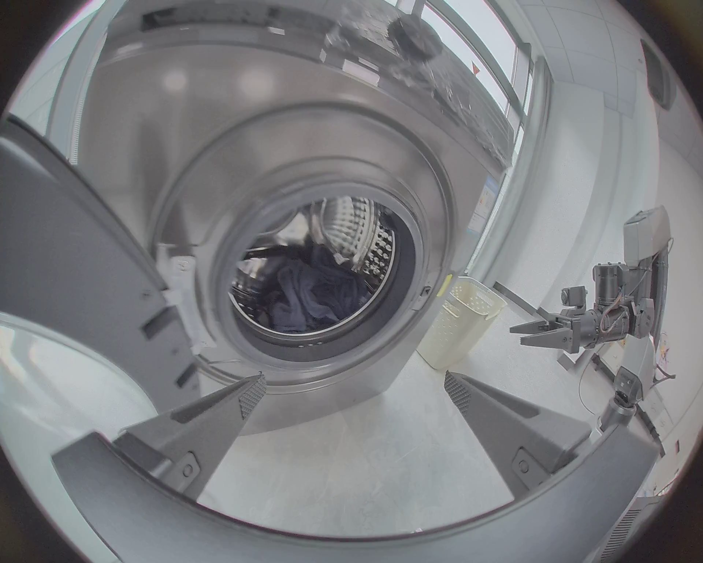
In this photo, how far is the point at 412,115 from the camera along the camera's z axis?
153 millimetres

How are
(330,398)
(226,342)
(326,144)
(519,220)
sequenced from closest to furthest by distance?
(326,144) → (226,342) → (330,398) → (519,220)

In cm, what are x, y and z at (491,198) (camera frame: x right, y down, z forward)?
(27.0, -16.0, 29.7)

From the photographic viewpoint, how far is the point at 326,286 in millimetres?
466

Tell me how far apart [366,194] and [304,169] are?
0.069 metres

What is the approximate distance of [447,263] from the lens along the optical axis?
33.9cm

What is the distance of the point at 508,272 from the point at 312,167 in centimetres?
256.3

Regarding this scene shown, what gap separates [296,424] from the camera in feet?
1.519

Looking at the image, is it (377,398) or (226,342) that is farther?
(377,398)

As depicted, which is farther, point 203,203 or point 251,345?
point 251,345

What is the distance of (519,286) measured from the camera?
177.8cm

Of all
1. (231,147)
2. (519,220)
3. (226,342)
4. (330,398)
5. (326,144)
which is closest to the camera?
(231,147)

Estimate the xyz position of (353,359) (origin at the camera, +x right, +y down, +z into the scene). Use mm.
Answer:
(5, 163, 377)

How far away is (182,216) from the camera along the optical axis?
125 mm

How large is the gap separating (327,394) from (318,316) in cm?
19.3

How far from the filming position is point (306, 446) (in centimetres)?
41.7

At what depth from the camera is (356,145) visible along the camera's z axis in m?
0.160

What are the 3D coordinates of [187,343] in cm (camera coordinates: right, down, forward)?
(-16.3, 6.2, 14.7)

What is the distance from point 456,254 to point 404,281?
11.8cm

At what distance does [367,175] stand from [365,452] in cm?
65.9

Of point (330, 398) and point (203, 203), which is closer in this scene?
point (203, 203)

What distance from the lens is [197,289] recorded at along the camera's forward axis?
0.164m

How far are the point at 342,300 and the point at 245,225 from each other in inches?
13.54
